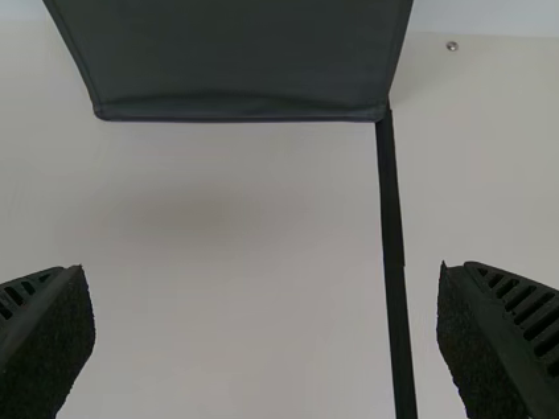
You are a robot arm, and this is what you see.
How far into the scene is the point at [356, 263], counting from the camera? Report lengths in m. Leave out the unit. 0.469
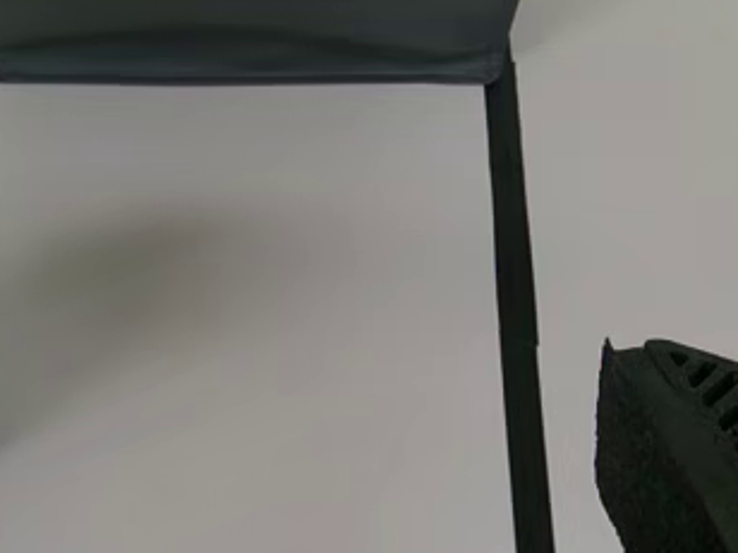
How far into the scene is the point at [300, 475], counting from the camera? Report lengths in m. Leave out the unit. 0.436
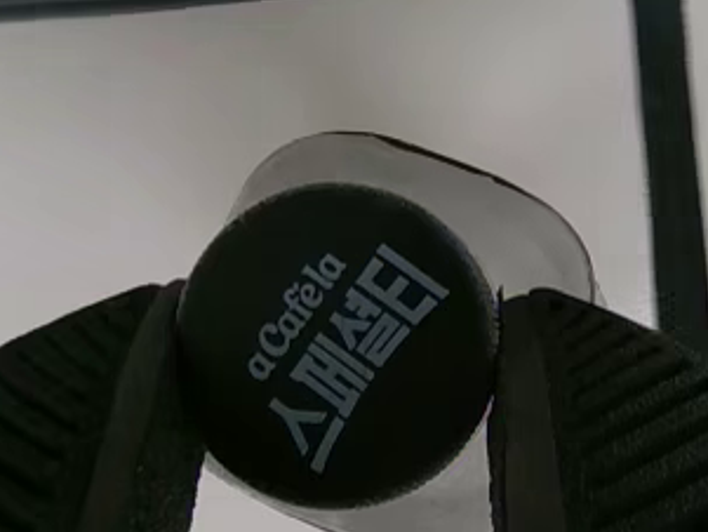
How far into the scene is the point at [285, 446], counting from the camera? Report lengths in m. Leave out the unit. 0.106
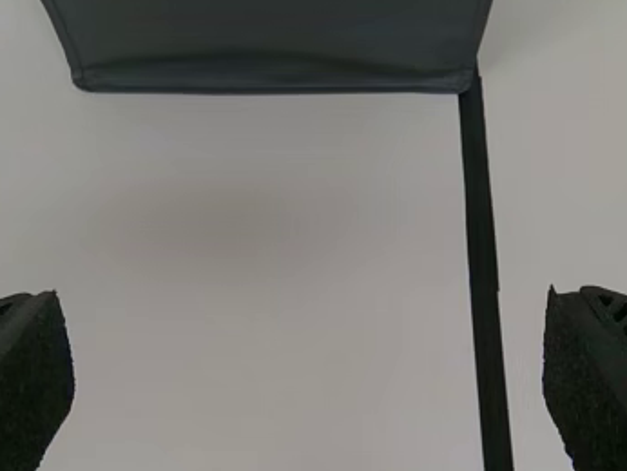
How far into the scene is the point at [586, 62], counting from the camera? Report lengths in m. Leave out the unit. 0.555
